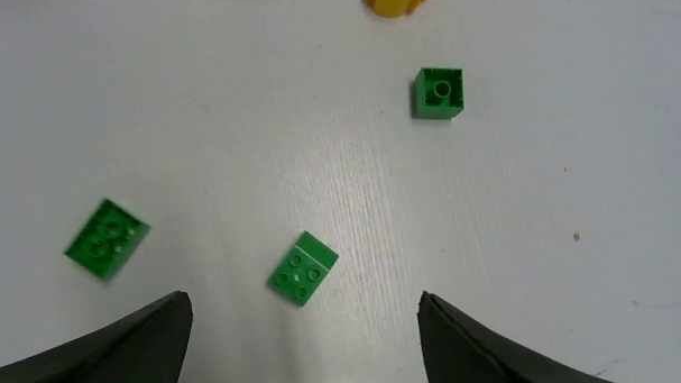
- After rotating the picture a whole turn, is the green lego at x=106, y=242 on the left or right of the green brick at x=438, y=99?
= left
- Which direction, left or right as seen in the image, should the green lego at x=106, y=242 be nudged to get it farther from the green brick at x=438, y=99?
= left
